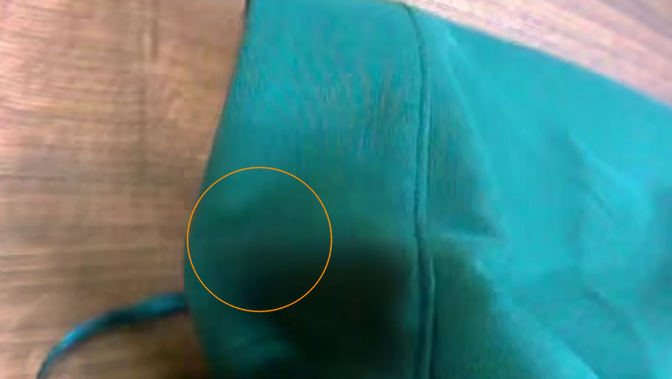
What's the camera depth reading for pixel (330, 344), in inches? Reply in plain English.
Depth: 5 in.
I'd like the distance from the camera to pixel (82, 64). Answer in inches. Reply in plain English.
Its depth is about 5 in.
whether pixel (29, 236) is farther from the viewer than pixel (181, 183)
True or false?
false
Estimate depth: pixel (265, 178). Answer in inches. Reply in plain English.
Its depth is about 5 in.
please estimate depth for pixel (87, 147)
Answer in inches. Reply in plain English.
Its depth is about 5 in.
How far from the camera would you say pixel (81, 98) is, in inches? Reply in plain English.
Around 5 in.
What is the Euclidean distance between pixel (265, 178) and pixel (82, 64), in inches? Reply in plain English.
Around 2 in, point to point.
